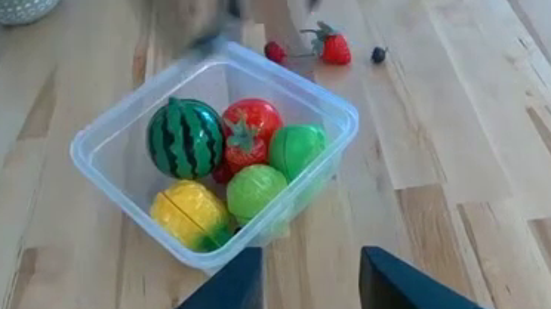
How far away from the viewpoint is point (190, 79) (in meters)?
0.441

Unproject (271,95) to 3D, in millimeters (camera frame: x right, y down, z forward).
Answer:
(-3, -50, 427)

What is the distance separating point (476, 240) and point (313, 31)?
296 millimetres

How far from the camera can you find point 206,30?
1.904 feet

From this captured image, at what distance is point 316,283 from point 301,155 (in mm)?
94

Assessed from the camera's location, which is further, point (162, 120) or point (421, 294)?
point (162, 120)

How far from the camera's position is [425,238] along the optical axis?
36.9 centimetres

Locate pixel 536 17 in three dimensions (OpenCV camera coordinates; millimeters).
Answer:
(278, -146, 527)

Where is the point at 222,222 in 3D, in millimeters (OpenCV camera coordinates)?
(-40, 52, 369)

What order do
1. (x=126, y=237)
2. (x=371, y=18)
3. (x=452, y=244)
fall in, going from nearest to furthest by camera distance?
(x=452, y=244) < (x=126, y=237) < (x=371, y=18)

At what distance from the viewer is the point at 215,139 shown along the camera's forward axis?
1.250 ft

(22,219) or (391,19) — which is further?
(391,19)

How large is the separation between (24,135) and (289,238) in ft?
0.986

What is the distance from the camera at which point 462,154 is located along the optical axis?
41.7 centimetres

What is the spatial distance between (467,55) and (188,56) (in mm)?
276

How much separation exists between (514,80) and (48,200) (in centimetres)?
44.6

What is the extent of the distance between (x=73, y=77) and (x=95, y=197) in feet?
0.604

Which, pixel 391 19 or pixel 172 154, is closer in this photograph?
pixel 172 154

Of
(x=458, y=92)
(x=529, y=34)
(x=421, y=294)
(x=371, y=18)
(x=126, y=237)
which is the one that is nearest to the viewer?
(x=421, y=294)

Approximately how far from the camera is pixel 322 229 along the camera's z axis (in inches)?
15.08

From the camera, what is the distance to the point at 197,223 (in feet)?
1.183

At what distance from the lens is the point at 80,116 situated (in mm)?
504

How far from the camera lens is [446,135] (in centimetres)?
43.2
